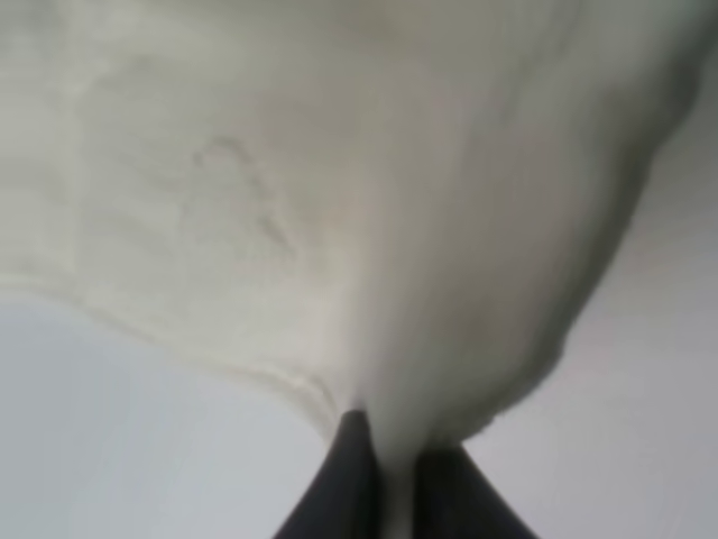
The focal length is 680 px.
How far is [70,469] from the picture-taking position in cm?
18.8

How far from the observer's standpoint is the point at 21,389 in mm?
179

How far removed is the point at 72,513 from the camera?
19.4 centimetres

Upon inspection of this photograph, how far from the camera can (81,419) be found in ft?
0.598

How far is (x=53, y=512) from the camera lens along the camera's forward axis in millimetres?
195
